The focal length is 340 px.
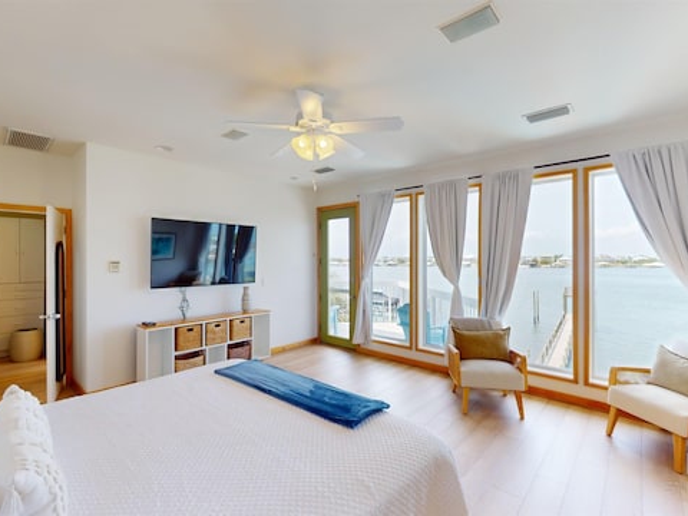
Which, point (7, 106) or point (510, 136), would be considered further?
point (510, 136)

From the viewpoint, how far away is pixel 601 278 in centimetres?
342

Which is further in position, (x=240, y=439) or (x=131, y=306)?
(x=131, y=306)

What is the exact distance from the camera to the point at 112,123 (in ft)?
9.26

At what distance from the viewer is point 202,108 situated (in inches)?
102

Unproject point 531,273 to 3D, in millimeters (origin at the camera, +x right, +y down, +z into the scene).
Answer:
(2012, 165, 3804)

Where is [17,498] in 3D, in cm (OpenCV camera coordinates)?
(-77, 57, 75)

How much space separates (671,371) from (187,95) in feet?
13.6

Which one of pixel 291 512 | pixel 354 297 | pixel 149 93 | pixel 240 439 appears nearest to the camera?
pixel 291 512

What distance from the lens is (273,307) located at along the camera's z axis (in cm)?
505

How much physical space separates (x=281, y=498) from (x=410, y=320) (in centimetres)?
373

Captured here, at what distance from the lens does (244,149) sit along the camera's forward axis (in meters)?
3.60

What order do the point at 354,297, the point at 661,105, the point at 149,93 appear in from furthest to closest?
the point at 354,297, the point at 661,105, the point at 149,93

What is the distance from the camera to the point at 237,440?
55.5 inches

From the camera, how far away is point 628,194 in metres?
3.17

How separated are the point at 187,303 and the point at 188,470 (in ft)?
10.6

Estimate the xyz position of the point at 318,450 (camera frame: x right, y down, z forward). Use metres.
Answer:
(-0.11, 0.77, 1.35)

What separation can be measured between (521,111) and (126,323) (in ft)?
14.2

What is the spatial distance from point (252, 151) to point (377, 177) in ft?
6.35

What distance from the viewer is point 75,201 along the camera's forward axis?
357 cm

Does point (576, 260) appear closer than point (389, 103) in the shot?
No

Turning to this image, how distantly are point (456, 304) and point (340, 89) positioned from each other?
2.89 m

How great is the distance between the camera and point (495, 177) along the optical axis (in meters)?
3.86
